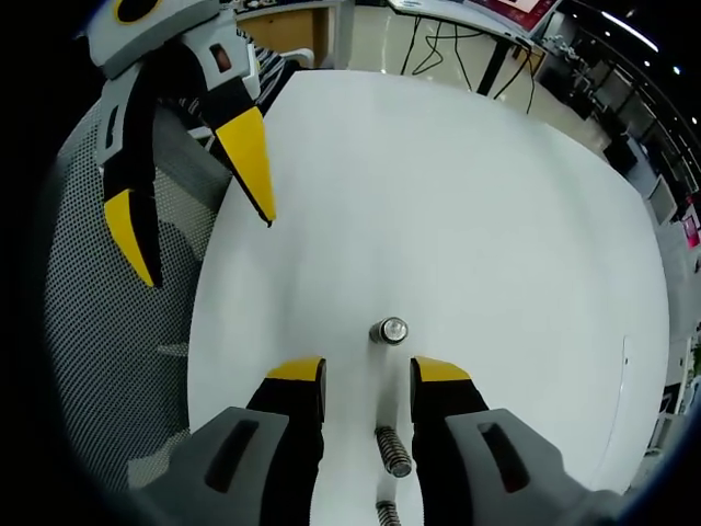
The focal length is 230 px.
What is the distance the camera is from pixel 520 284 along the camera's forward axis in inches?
7.27

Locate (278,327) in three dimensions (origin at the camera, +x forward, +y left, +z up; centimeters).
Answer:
(16.5, 6.1, -5.2)

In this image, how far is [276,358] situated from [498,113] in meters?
0.47

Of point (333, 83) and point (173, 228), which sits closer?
point (173, 228)

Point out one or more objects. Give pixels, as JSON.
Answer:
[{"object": "upright spring", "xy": [391, 452]}]

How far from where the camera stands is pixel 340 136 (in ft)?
0.79

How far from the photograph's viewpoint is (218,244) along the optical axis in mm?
187

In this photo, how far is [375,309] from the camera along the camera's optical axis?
0.17 m

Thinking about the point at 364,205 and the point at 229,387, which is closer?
the point at 229,387

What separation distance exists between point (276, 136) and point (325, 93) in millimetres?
115

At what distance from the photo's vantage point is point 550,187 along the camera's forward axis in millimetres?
238

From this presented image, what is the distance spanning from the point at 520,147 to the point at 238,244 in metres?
0.40

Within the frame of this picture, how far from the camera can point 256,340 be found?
160mm

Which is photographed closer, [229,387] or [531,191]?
[229,387]

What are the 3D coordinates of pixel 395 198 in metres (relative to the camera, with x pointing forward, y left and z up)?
(0.210, -0.034, 0.057)

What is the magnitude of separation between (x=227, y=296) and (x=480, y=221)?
24.3 cm

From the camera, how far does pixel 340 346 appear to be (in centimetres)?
16.1

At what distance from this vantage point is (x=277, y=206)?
0.20 meters
